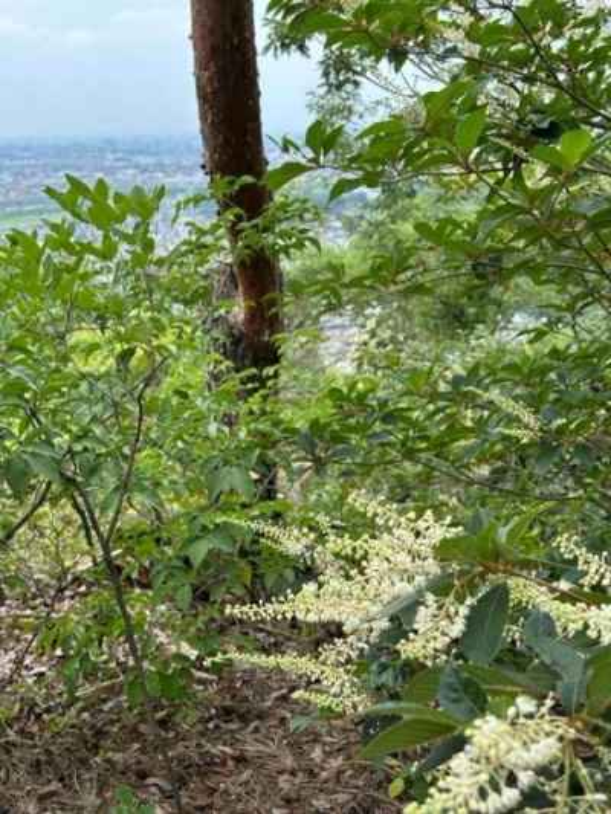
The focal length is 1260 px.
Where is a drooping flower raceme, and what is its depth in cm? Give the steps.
Position in the image: (362, 593)
Opposite edges: (243, 660), (448, 532)
Size in the image = √((448 - 243)² + (660 - 532)²) = 242 px
Physical size ≈ 16.6 cm
Depth = focal length · physical size / size in the image = 1260 · 16.6 / 242 = 86.4 cm
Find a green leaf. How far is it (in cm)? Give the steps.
Position in the image: (411, 733)
Opposite edges: (361, 752), (451, 718)
Size in the image = √((451 - 361)² + (752 - 718)²) = 96 px
Physical size ≈ 5.4 cm
Depth = focal length · physical size / size in the image = 1260 · 5.4 / 96 = 70.9 cm
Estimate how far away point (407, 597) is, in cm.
84.7
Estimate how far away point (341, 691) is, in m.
0.919
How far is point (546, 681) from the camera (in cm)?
76.4
